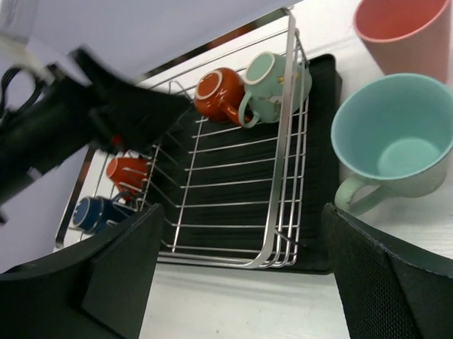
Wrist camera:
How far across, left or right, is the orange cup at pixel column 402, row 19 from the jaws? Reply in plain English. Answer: Roughly 0.18 m to the right.
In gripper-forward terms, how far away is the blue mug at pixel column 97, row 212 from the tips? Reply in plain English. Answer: 0.15 m in the pointing direction.
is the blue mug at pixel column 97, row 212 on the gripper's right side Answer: Nope.
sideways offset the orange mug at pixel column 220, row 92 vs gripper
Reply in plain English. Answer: Maybe 0.03 m to the left.
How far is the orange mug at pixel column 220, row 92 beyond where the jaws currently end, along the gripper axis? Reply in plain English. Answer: It's 0.26 m.
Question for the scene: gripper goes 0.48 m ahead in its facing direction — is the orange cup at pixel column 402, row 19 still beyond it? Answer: Nope.
